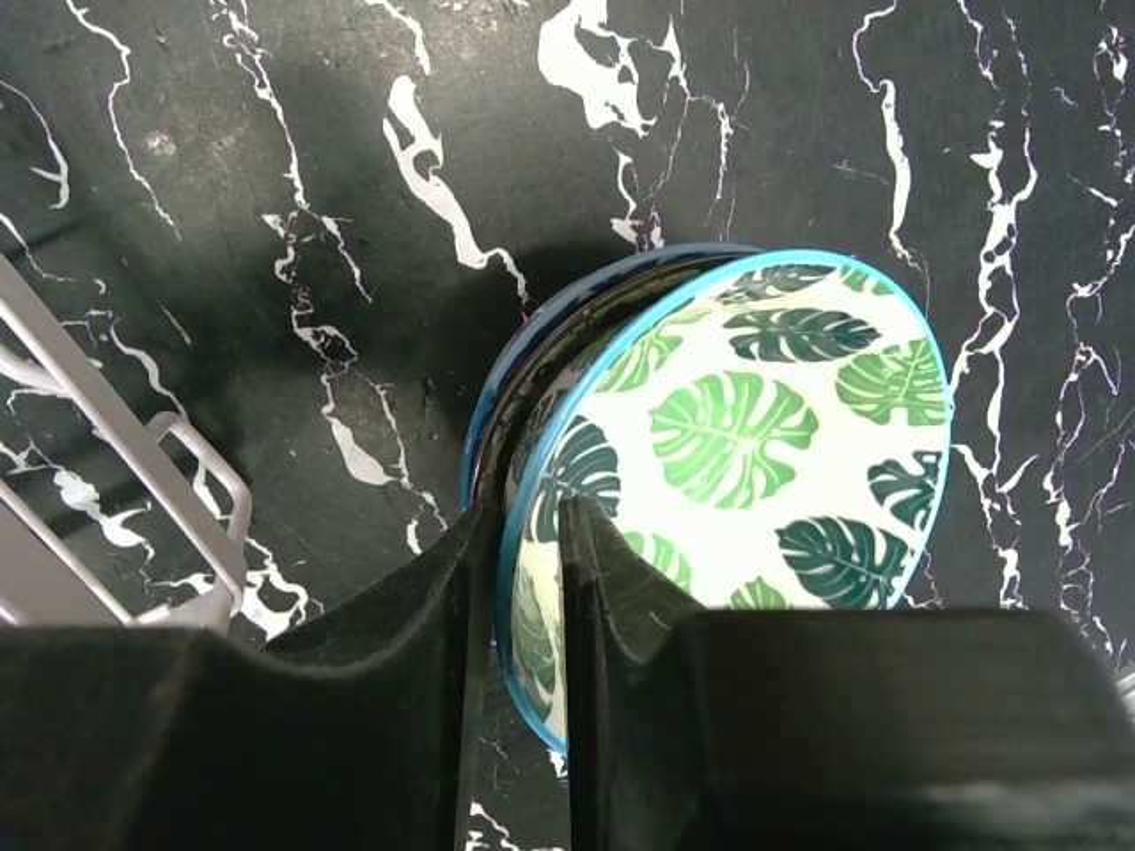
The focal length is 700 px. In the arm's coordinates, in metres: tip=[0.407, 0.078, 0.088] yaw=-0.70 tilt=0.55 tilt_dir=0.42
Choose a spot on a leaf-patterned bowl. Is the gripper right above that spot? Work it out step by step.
Leaf-patterned bowl: pixel (763, 417)
Where the gripper would land: (475, 397)
Error right in the picture ≈ 0.072 m
Error up in the picture ≈ 0.004 m
Picture right, in the arm's axes = (cos(yaw), sin(yaw)) = (cos(-0.70), sin(-0.70)) = (0.765, -0.644)
Picture up, in the arm's axes = (-sin(yaw), cos(yaw)) = (0.644, 0.765)
Move = error right · picture right + error up · picture up = 0.072 · (0.765, -0.644) + 0.004 · (0.644, 0.765) = (0.058, -0.043) m
New position = tip + move = (0.407, 0.078) + (0.058, -0.043) = (0.465, 0.035) m
Distance to move = √(0.058² + (-0.043)²) = 0.072 m
Lined up (within 0.02 m)? 0.072 ≥ 0.02, so no
